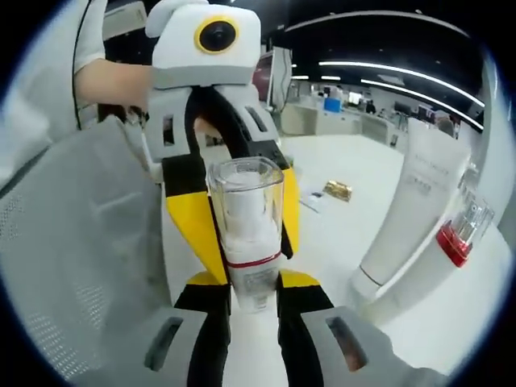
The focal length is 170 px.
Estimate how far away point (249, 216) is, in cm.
6.8
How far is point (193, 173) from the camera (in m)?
0.08
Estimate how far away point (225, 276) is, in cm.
7.5
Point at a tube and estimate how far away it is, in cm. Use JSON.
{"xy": [253, 254], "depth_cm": 7.5}
